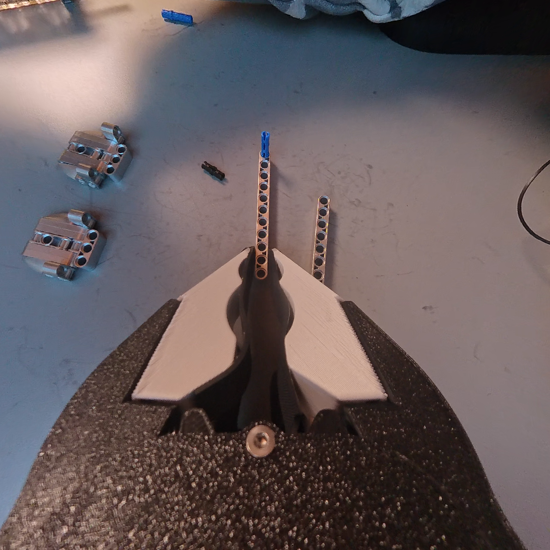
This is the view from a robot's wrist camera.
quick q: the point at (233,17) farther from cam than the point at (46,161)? Yes
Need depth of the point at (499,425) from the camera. Roughly 5.4 in
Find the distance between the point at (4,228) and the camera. Roughly 5.9 in
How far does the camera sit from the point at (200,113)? Roughly 7.2 in
